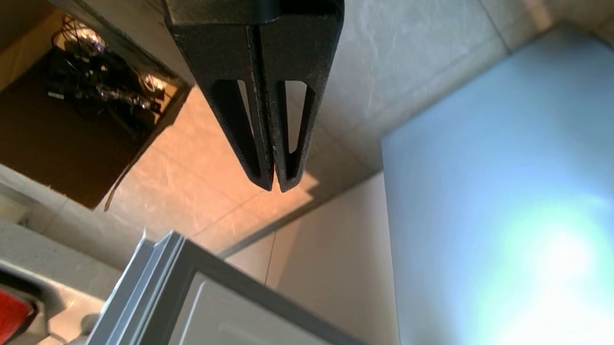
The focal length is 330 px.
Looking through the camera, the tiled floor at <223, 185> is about 1477 mm away.
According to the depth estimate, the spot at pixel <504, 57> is 973 mm from the camera.
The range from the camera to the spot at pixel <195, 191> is 1522 mm.
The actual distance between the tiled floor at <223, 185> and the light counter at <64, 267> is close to 1092 mm.
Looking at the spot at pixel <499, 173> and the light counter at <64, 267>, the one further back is the spot at pixel <499, 173>.
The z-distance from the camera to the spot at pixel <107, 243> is 1915 mm.
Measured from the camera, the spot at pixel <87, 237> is 1895 mm away.
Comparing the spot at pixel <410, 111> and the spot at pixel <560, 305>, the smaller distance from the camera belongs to the spot at pixel <560, 305>.
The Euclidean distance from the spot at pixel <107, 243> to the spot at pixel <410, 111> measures 1843 mm.
